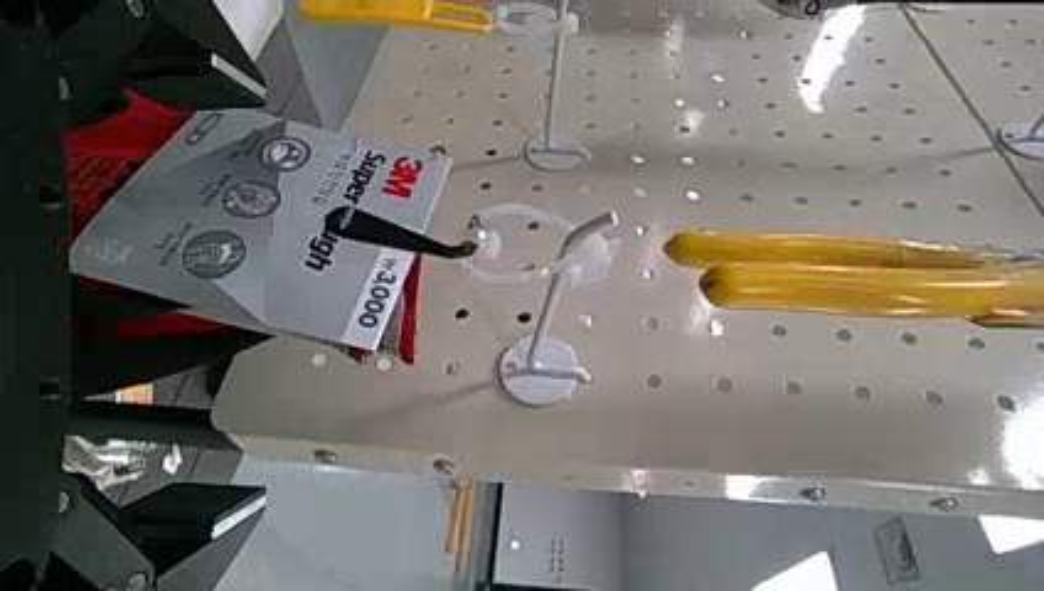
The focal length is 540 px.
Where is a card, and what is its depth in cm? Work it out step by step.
Pixel: (277, 227)
Edge pixels: (119, 189), (409, 255)
Apparent size = √((409 - 119)² + (255 - 189)²) = 297 px
Real size ≈ 8.4 cm
Depth = focal length · real size / apparent size = 540 · 8.4 / 297 = 15.3 cm
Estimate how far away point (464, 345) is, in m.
0.237
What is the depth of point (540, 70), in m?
0.367
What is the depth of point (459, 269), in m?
0.263
